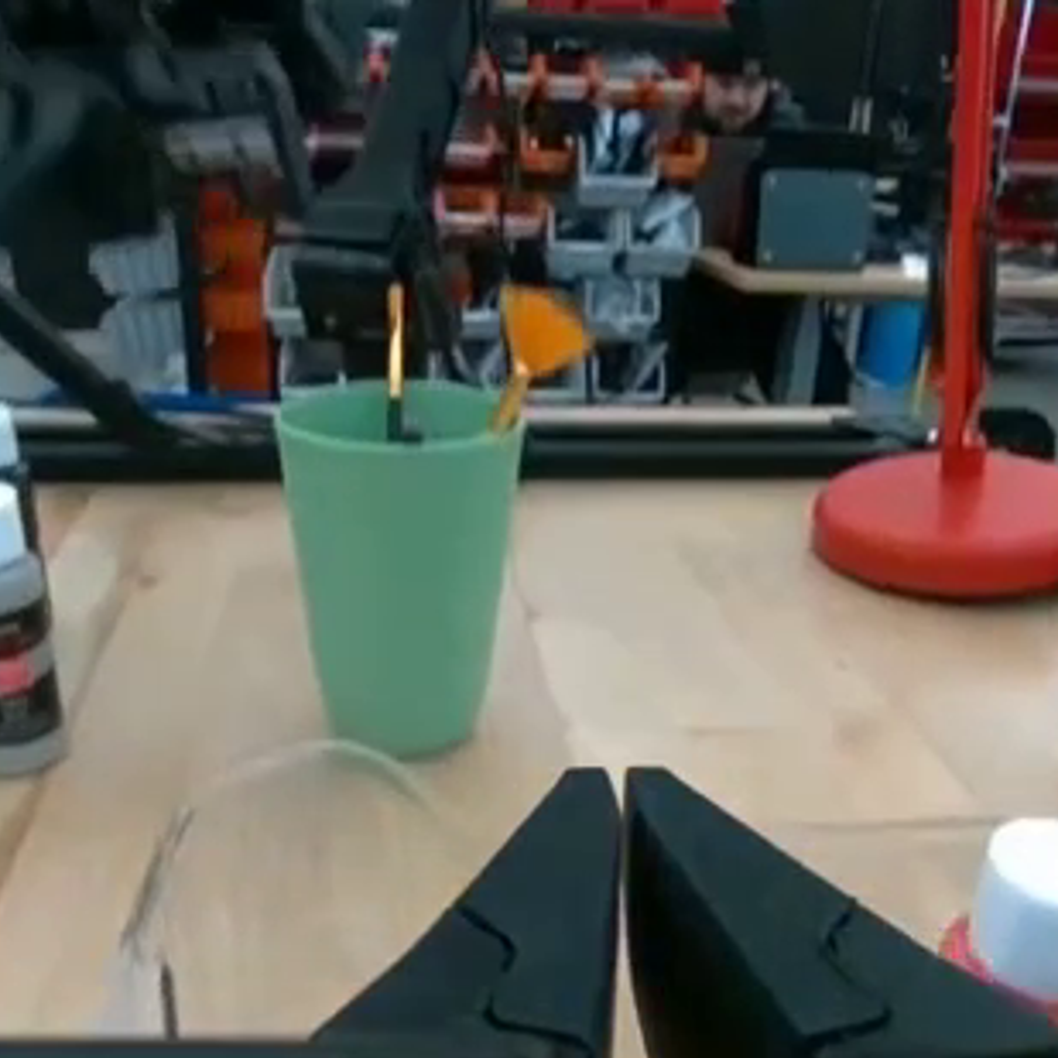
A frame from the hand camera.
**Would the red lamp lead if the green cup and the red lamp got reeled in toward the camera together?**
no

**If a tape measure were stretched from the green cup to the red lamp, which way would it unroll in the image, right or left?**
right

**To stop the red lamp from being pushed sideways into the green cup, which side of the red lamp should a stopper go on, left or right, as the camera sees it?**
left

